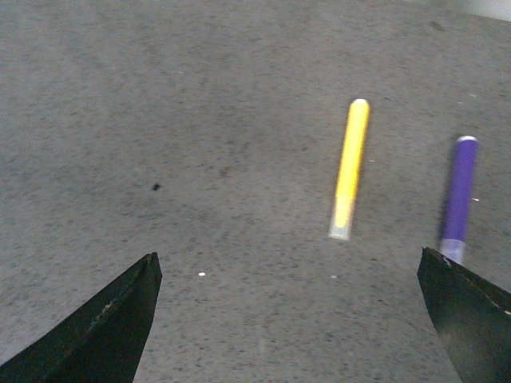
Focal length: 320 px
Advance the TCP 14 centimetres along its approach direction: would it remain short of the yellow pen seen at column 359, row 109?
Yes.
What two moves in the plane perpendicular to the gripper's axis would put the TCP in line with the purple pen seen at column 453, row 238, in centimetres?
Right by 14.6 centimetres and down by 8.3 centimetres.
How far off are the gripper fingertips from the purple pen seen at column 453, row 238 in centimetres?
About 20.5 centimetres.
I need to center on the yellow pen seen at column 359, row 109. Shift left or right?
Right.
